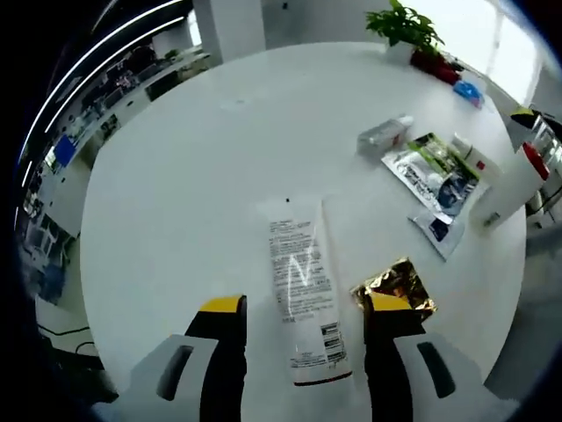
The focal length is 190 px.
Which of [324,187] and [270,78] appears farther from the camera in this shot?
[270,78]

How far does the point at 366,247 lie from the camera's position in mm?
156

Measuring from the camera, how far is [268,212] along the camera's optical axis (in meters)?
0.17

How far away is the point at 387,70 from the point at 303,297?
27.62 inches

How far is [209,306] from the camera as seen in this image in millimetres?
84

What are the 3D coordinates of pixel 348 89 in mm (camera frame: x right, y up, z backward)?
(103, 272, -320)

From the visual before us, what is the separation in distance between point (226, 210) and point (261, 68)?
21.15 inches

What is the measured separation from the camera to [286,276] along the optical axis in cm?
12.5

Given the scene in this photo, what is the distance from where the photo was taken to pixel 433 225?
0.16 metres

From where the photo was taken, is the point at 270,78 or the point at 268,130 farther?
the point at 270,78

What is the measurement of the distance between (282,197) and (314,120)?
14.7 cm

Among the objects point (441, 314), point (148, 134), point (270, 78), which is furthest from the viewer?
point (270, 78)

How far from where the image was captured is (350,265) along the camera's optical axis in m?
0.15

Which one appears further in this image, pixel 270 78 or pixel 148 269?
pixel 270 78

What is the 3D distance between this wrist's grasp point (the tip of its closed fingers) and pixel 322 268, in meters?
0.02

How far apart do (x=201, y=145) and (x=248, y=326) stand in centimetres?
25.5

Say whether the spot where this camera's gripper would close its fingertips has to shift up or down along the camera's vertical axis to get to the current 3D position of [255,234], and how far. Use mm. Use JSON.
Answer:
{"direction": "up", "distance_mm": 35}

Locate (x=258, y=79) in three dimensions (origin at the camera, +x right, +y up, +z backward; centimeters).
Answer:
(-10.6, 35.4, -37.7)

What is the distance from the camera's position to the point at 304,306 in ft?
0.37

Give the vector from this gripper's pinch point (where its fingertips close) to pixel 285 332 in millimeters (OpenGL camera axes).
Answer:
(-6, -25, 20)

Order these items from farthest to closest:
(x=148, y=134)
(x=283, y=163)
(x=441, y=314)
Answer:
(x=148, y=134)
(x=283, y=163)
(x=441, y=314)

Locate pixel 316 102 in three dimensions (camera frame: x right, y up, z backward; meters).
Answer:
(0.030, 0.203, -0.285)

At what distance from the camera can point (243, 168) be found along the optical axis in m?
0.21

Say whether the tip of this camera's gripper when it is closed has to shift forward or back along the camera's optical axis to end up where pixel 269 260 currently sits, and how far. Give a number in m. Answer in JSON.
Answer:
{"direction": "forward", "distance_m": 0.031}

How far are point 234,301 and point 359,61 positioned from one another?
2.497 ft

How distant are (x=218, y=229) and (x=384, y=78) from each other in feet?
1.82

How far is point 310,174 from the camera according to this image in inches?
7.87
